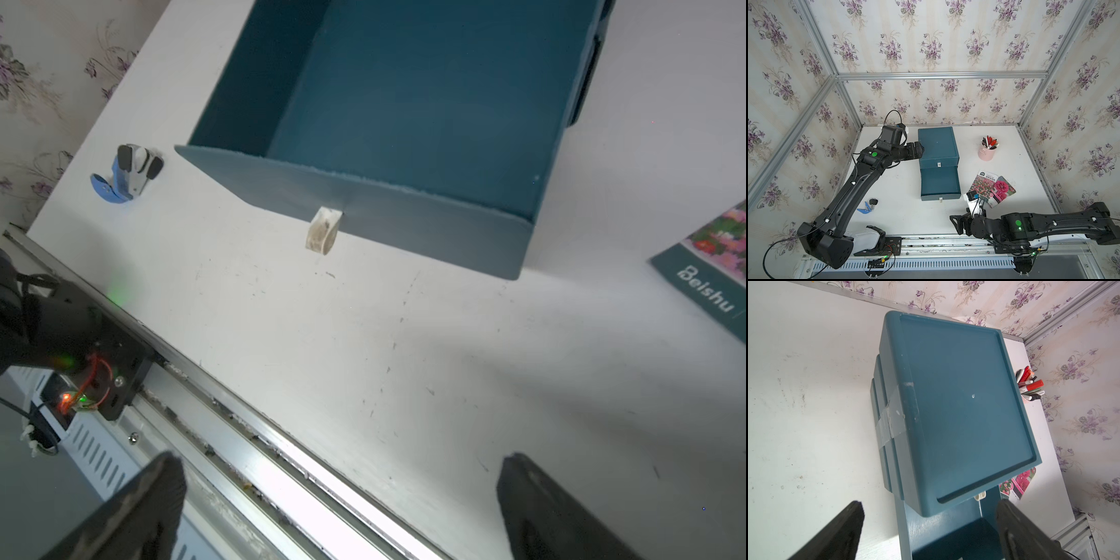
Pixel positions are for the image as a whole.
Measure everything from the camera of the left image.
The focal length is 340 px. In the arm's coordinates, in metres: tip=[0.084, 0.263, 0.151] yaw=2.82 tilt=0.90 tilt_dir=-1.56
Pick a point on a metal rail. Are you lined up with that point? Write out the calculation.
Metal rail: at (264, 450)
Spot straight below the gripper: (421, 443)
Gap right in the picture: about -0.118 m
Gap up in the picture: about -0.008 m
Picture right, in the arm's axes = (cos(yaw), sin(yaw)) = (cos(2.82), sin(2.82)) = (-0.949, 0.316)
Picture up, in the arm's axes = (-sin(yaw), cos(yaw)) = (-0.316, -0.949)
Move = gap right * picture right + gap up * picture up = -0.118 * (-0.949, 0.316) + (-0.008) * (-0.316, -0.949) = (0.115, -0.030) m
New position = tip + move = (0.084, 0.263) + (0.115, -0.030) = (0.199, 0.233) m
Length of the move = sqrt(0.115^2 + (-0.030)^2) = 0.119 m
Lined up (within 0.02 m)? 0.119 >= 0.02, so no
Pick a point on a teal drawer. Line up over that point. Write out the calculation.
Teal drawer: at (413, 78)
Spot straight below the gripper: (421, 443)
Gap right in the picture: about 0.026 m, ignoring height (the point only appears left of the landing spot because of the viewpoint)
Gap up in the picture: about 0.197 m
Picture right, in the arm's axes = (cos(yaw), sin(yaw)) = (cos(2.82), sin(2.82)) = (-0.949, 0.316)
Picture up, in the arm's axes = (-sin(yaw), cos(yaw)) = (-0.316, -0.949)
Move = gap right * picture right + gap up * picture up = 0.026 * (-0.949, 0.316) + 0.197 * (-0.316, -0.949) = (-0.087, -0.179) m
New position = tip + move = (0.084, 0.263) + (-0.087, -0.179) = (-0.003, 0.084) m
Length of the move = sqrt((-0.087)^2 + (-0.179)^2) = 0.199 m
Lined up before moving (within 0.02 m)? 0.199 >= 0.02, so no
